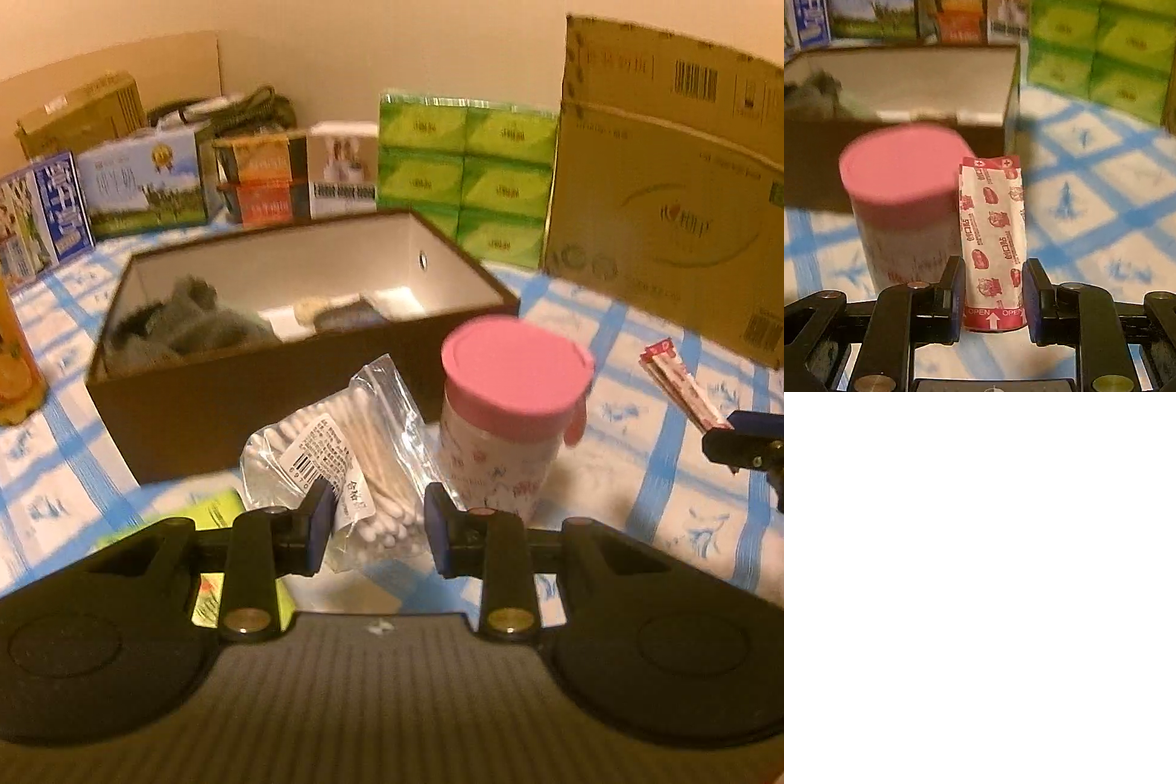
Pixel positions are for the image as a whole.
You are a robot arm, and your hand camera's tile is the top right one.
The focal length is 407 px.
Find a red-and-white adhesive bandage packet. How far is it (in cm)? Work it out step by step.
Location: (992, 235)
Endpoints: (961, 246), (1026, 243)
Apparent size = sqrt((1026 - 961)**2 + (246 - 243)**2) = 65 px
Actual size ~ 2.5 cm
Depth = focal length * actual size / apparent size = 407 * 2.5 / 65 = 15.7 cm
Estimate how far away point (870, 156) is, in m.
0.27
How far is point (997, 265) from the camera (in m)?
0.15
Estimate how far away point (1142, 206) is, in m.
0.43
